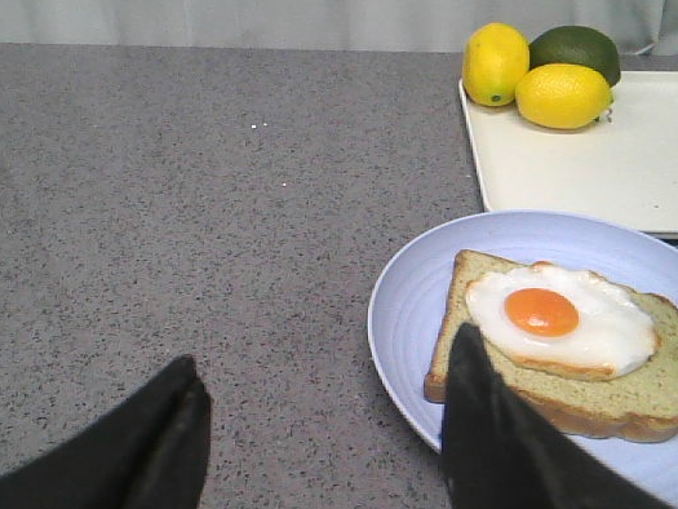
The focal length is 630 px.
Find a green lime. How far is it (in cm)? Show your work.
Location: (585, 45)
Opposite edges: (533, 42), (619, 60)
Size in pixels = sqrt((619 - 533)^2 + (60 - 42)^2) = 88 px
Real size ≈ 7.7 cm
Depth = focal length * real size / size in pixels = 630 * 7.7 / 88 = 55.1 cm
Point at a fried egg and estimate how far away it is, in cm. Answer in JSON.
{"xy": [562, 322], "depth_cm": 34.8}
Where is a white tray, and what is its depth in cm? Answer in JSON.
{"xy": [663, 171], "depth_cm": 53.1}
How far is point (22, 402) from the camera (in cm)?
35.5
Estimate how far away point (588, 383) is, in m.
0.332
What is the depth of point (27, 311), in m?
0.409
